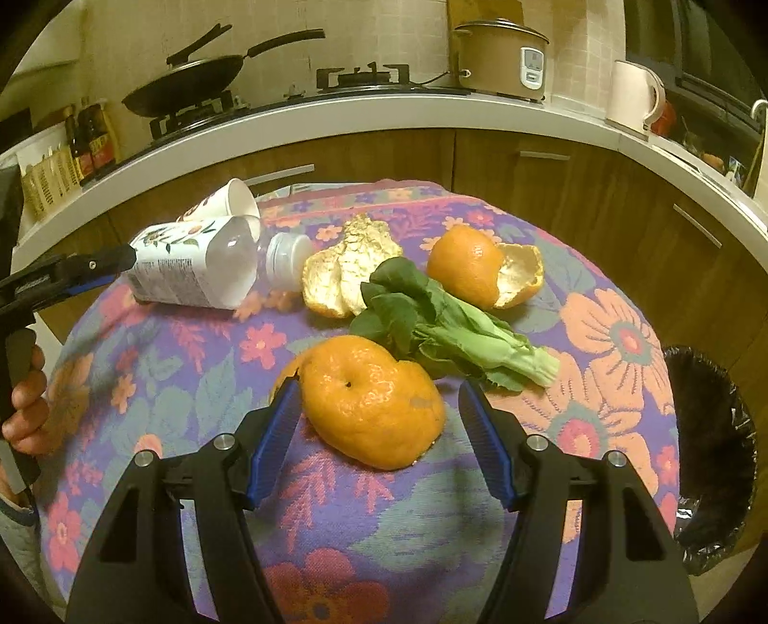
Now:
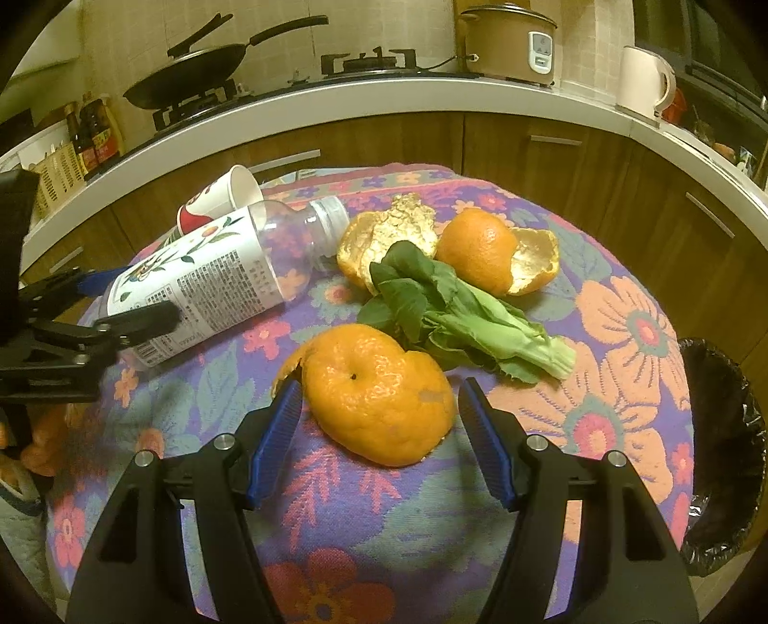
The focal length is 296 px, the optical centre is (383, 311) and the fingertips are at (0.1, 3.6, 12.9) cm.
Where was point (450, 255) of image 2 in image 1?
[439, 270]
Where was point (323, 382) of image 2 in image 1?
[320, 389]
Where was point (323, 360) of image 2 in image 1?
[320, 368]
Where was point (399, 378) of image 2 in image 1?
[391, 386]
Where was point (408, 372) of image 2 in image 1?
[400, 380]
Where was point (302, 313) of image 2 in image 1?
[297, 325]
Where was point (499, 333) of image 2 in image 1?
[486, 344]
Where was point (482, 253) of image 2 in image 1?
[470, 268]
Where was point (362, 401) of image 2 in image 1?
[358, 407]
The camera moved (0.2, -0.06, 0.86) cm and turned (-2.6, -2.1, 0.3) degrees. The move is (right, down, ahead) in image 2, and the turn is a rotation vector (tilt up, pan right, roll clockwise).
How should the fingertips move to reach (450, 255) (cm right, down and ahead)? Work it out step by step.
Match in image 1: (439, 270)
Lens distortion: small
Corrected for the turn = (439, 270) rotated by (2.6, 2.1, -0.3) degrees = (451, 256)
Shift in x = 451 − 450 = 1 px, too small to triangulate
Depth ≈ 17.7 cm
Right of the camera ≈ 4.1 cm
Down from the camera ≈ -3.5 cm
From the fingertips = (right, down, depth) − fingertips = (4.1, -3.5, 17.7) − (0.1, 3.6, 12.9) = (4.0, -7.1, 4.8) cm
Would the fingertips close on that exact spot? no
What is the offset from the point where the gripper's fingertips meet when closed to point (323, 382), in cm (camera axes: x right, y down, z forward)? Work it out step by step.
Match in image 1: (320, 389)
Lens distortion: small
Corrected for the turn = (320, 389) rotated by (2.6, 2.1, -0.3) degrees = (332, 375)
Shift in x = 332 − 323 = 9 px, too small to triangulate
Depth ≈ 11.7 cm
Right of the camera ≈ -2.5 cm
Down from the camera ≈ 2.9 cm
From the fingertips = (right, down, depth) − fingertips = (-2.5, 2.9, 11.7) − (0.1, 3.6, 12.9) = (-2.6, -0.7, -1.2) cm
Would the fingertips close on that exact spot? maybe
